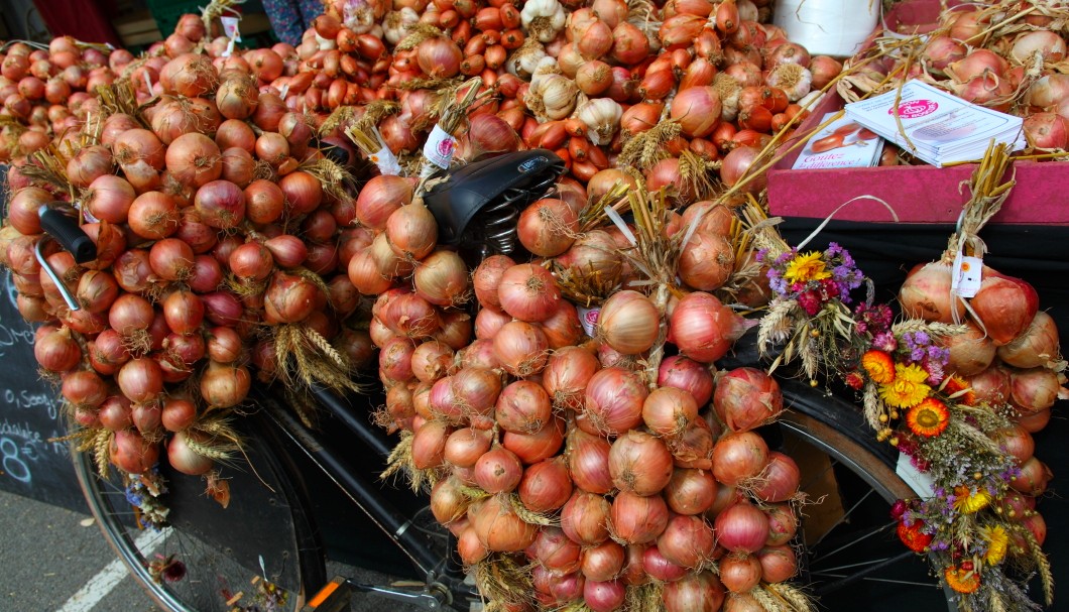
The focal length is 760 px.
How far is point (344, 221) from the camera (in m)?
1.057
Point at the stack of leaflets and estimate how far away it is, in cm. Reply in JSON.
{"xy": [936, 123], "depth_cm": 85.1}
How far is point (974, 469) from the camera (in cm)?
71.0
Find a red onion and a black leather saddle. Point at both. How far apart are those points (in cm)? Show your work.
Red onion: pixel (705, 327), depth ≈ 73.3 cm
Black leather saddle: pixel (491, 199), depth ≈ 81.1 cm
Offset in the image plane ≈ 25.0 cm
Depth offset = 81.1 - 73.3 = 7.8 cm
Distance = √(offset in the image plane² + depth offset²) = √(25.0² + 7.8²) = 26.2 cm
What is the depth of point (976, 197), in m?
0.728
